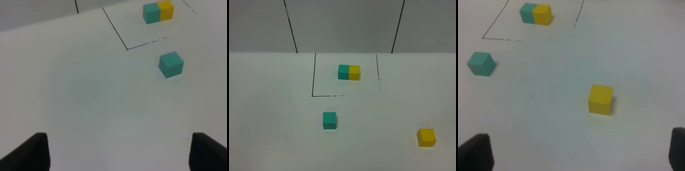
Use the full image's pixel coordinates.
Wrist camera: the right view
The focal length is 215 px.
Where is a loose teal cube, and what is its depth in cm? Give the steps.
Position in the image: (481, 63)
Edges: (480, 75), (482, 52)
Size in the image = √((482 - 480)² + (75 - 52)²) = 23 px
Real size ≈ 5.3 cm
Distance from the camera = focal length × real size / size in the image = 215 × 5.3 / 23 = 49.5 cm
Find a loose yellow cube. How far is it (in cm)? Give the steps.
Position in the image: (600, 99)
Edges: (598, 113), (602, 85)
Size in the image = √((602 - 598)² + (113 - 85)²) = 28 px
Real size ≈ 5.4 cm
Distance from the camera = focal length × real size / size in the image = 215 × 5.4 / 28 = 41.5 cm
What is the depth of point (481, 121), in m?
0.425
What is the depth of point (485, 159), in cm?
11.3
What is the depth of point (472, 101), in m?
0.458
